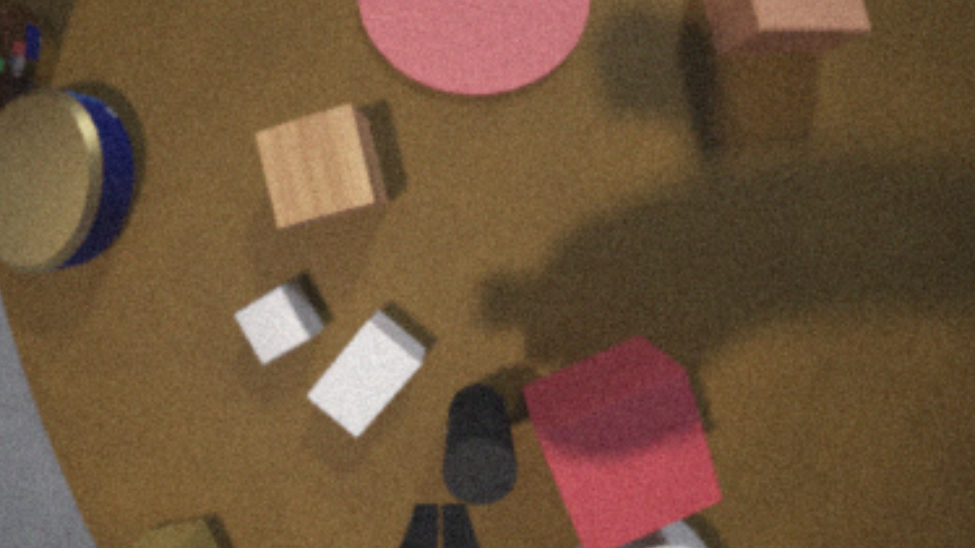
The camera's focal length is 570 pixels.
How far is the cube near (321, 168) from where the picture was taken?
=> ~194mm
How far does the cube near (321, 168) sit to either side of the jaws?
=> 43mm left
How much should the hand move in the plane normal to the approach direction to point right at the block near (368, 374)?
=> 28mm left, then 8mm up
